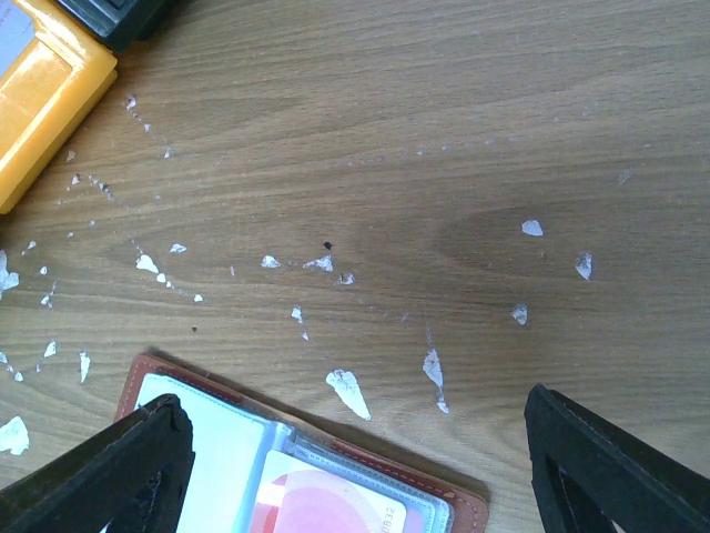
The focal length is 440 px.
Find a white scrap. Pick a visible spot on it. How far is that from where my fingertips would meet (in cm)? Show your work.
Where the fingertips would meet: pixel (358, 417), depth: about 9.6 cm
White scrap: pixel (341, 380), depth: about 16.9 cm
Forward = object depth - fingertip depth = 16.9 - 9.6 = 7.3 cm
Right of the fingertips: about -0.7 cm
Down from the fingertips: about 1.1 cm
Total distance = sqrt(forward^2 + right^2 + down^2) = sqrt(7.3^2 + (-0.7)^2 + 1.1^2) = 7.4 cm
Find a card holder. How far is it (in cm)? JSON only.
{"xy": [247, 441], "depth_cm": 16.7}
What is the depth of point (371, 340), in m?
0.168
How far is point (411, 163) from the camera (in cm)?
17.3
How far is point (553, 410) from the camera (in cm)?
8.4
